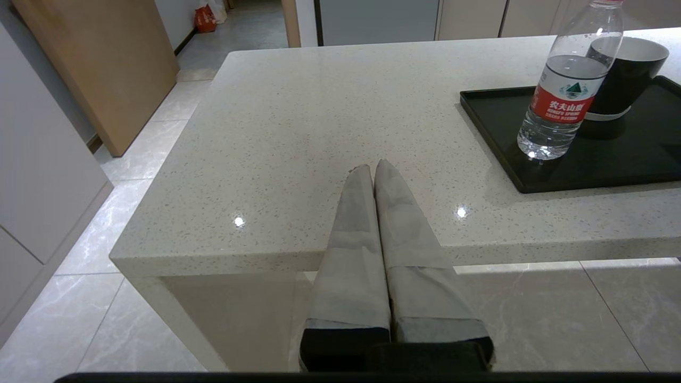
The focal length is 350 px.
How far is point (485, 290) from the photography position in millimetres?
1128

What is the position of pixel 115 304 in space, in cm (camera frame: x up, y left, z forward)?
(-33.4, 69.3, 105.4)

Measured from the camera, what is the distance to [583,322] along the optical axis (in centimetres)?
100.8

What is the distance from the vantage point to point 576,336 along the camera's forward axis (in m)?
0.983

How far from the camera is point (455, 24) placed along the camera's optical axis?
5.912ft

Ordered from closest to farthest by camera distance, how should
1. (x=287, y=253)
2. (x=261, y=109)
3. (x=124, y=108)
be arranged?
(x=287, y=253)
(x=261, y=109)
(x=124, y=108)

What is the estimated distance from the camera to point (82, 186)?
4.267ft

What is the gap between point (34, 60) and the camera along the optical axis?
4.244ft

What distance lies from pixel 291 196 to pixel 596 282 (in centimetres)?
114.2

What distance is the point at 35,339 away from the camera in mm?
988

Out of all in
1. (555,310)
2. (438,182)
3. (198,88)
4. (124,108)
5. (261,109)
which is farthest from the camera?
(198,88)

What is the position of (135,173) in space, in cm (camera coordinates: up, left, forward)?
(10.2, 93.3, 156.1)

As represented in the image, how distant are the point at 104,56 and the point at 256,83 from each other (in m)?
1.408

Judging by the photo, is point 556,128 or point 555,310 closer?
point 556,128

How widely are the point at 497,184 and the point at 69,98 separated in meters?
1.746

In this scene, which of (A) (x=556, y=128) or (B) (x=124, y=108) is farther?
(B) (x=124, y=108)

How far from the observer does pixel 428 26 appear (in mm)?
1749

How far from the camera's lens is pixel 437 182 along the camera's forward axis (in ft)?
1.430

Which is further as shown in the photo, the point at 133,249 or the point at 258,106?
the point at 258,106

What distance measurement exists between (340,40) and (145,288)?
5.462ft

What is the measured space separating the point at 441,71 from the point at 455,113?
15.7 cm

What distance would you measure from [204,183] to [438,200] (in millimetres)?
287

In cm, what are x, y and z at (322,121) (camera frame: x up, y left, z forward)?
(11.7, 2.9, 54.5)
